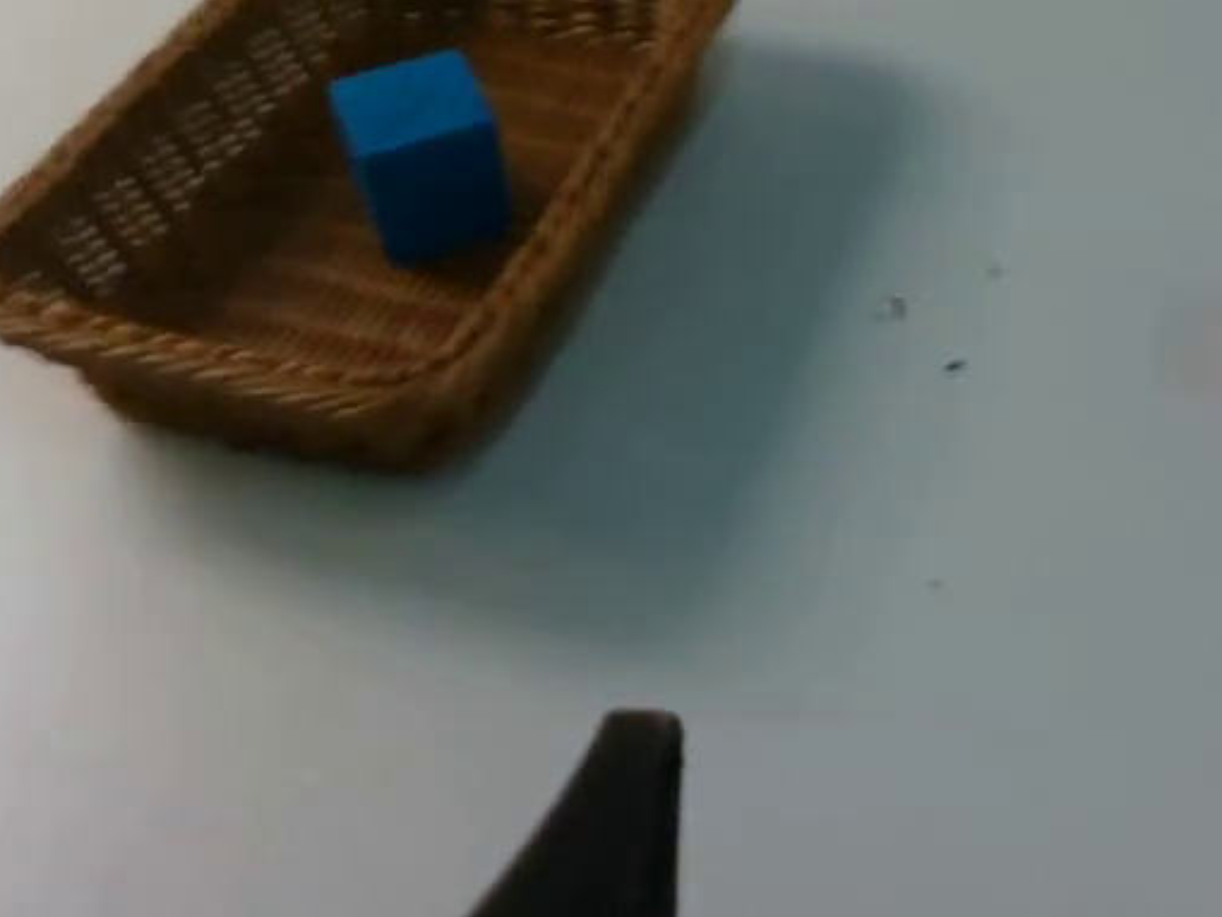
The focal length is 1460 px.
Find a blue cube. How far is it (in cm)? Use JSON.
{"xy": [414, 118], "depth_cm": 51.2}
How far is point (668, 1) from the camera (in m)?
0.612
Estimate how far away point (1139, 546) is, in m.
0.458
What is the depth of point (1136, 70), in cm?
61.9
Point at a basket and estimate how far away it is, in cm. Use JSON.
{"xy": [183, 253], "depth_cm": 54.7}
